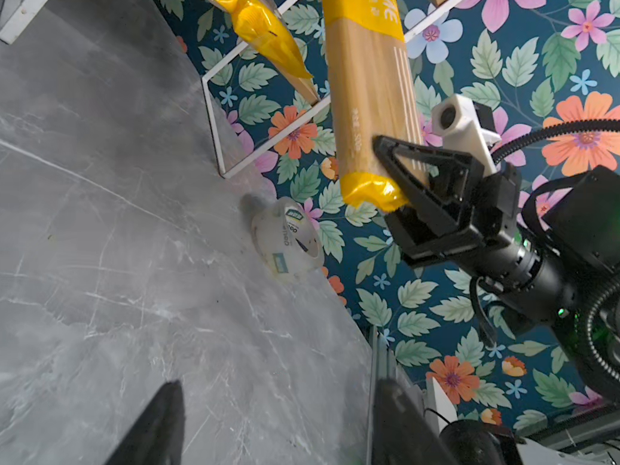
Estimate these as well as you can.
- How far does the outer yellow packet seen at [372, 86] sit from the gripper fingertips?
[A] 2.231 m [B] 0.271 m [C] 0.547 m [D] 1.105 m
- [B] 0.271 m
